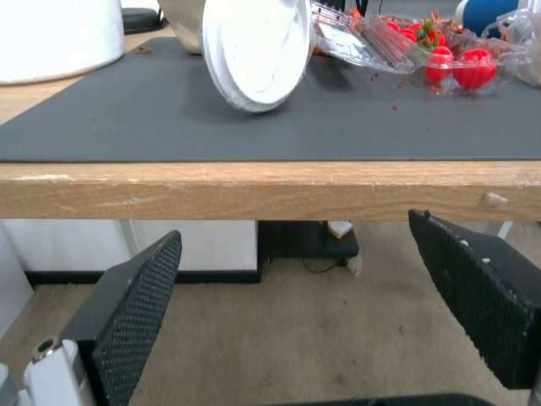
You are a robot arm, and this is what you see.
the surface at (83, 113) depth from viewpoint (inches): 9
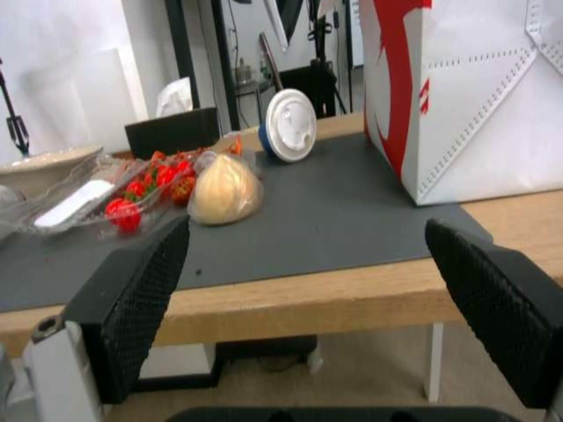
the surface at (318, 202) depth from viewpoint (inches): 13
